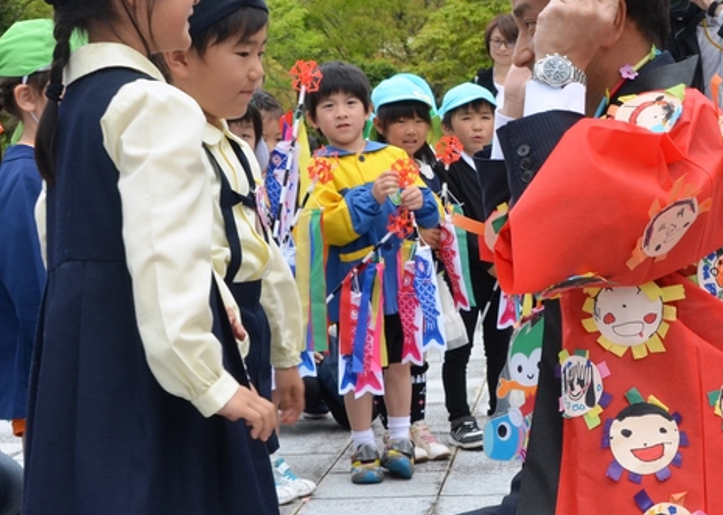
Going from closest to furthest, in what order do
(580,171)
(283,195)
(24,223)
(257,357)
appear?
1. (580,171)
2. (257,357)
3. (24,223)
4. (283,195)

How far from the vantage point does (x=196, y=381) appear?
7.33 feet

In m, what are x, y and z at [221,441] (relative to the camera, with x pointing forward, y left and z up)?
(2.42, 0.24, -0.32)

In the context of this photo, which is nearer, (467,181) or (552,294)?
(552,294)

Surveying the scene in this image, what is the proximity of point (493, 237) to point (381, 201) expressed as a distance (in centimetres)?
287

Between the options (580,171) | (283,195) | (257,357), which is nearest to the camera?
(580,171)

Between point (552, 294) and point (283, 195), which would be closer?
point (552, 294)

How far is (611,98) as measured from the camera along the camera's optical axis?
249 centimetres

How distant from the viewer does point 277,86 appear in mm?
27480

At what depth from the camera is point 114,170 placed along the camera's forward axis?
2.38m

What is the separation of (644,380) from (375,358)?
299cm

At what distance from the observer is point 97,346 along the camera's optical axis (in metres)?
2.35

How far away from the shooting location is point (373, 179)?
17.9 feet

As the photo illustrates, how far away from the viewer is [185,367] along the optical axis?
2.23 meters

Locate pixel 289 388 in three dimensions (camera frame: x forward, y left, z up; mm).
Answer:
(2872, 146, -268)

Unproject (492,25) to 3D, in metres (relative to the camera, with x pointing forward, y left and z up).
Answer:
(5.99, -0.56, 0.98)

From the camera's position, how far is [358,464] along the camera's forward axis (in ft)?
17.5

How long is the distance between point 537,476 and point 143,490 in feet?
2.23

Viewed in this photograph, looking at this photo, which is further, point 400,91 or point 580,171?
point 400,91

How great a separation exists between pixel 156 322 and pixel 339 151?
3367 millimetres

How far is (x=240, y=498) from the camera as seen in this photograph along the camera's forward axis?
241 cm

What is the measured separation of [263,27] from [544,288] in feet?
3.04

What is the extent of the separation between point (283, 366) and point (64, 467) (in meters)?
0.65
